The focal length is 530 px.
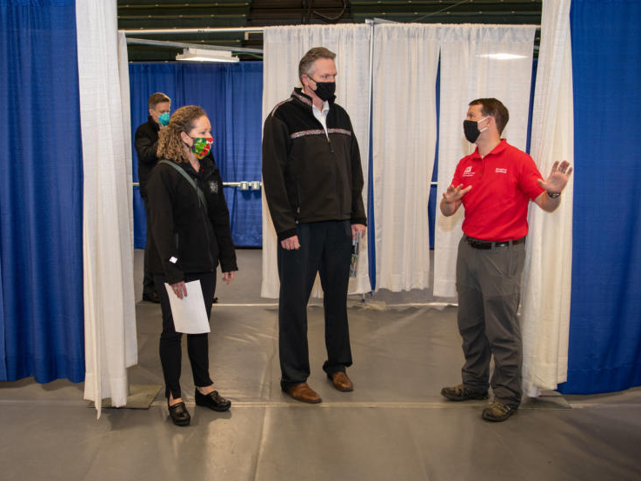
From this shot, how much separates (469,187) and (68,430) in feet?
7.53

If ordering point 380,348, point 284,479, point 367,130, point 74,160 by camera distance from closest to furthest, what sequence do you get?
point 284,479, point 74,160, point 380,348, point 367,130

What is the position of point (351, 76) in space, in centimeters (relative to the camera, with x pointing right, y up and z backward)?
(27, 138, -450)

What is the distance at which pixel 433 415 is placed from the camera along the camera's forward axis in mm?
2738

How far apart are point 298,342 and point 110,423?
103 cm

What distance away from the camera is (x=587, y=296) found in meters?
2.92

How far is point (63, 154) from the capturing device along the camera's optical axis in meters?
2.76

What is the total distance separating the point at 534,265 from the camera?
9.01 ft

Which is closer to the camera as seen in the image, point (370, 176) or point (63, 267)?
point (63, 267)

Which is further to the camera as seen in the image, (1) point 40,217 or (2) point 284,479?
(1) point 40,217

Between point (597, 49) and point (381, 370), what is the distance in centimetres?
219

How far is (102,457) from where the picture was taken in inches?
91.5

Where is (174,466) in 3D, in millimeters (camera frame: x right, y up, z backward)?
(-621, -961, -2260)

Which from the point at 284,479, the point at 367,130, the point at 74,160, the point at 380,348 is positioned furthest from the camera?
the point at 367,130

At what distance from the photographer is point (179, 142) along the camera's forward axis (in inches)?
99.5

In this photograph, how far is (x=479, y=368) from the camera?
2.90 m

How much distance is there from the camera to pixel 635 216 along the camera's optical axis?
2.90m

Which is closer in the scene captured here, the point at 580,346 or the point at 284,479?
the point at 284,479

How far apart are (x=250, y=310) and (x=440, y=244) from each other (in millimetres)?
1770

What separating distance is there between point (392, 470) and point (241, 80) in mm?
6619

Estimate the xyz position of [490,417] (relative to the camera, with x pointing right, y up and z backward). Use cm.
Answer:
(85, -89, -266)

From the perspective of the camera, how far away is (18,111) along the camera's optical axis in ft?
9.29

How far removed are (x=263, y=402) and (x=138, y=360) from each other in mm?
1091
